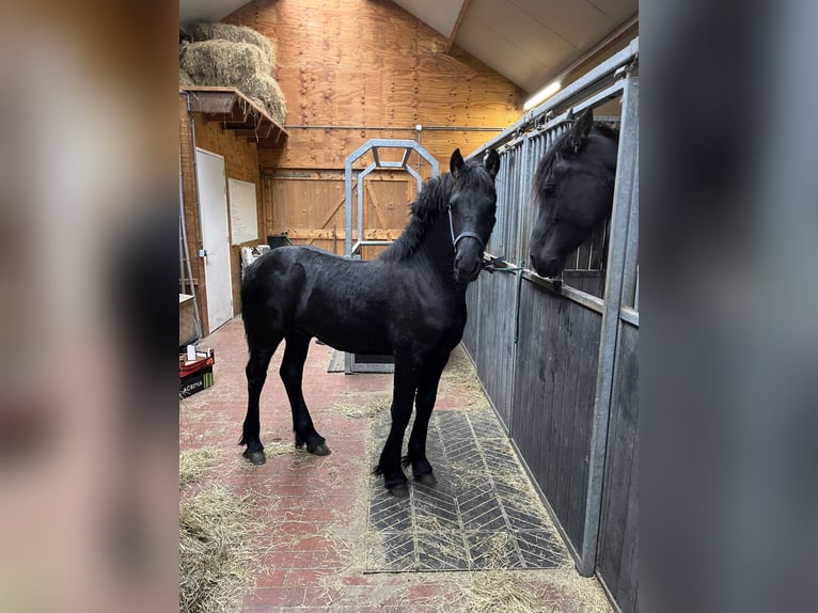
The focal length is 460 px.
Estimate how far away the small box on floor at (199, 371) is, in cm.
371.6
